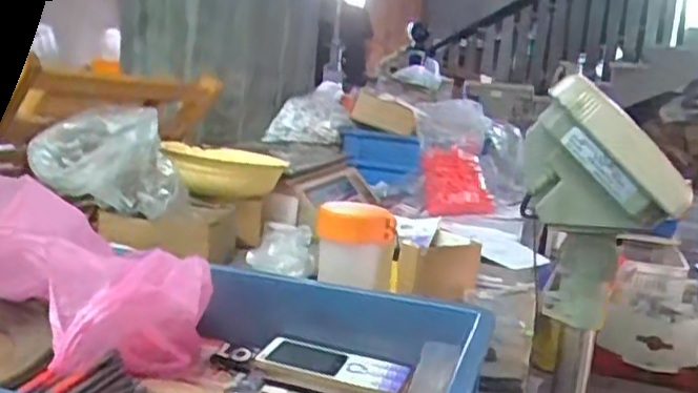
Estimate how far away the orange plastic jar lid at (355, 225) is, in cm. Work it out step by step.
Opposite edges: (316, 222), (396, 222)
Physical span ≈ 8.0 cm
Span in pixels = 396 − 316 = 80 px
Focal length ≈ 700 px
Distance = focal length × physical span / span in pixels = 700 × 8.0 / 80 = 70.0 cm
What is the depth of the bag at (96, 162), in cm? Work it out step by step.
Opposite edges: (29, 166), (174, 166)
Physical span ≈ 17.7 cm
Span in pixels = 174 − 29 = 145 px
Distance = focal length × physical span / span in pixels = 700 × 17.7 / 145 = 85.4 cm
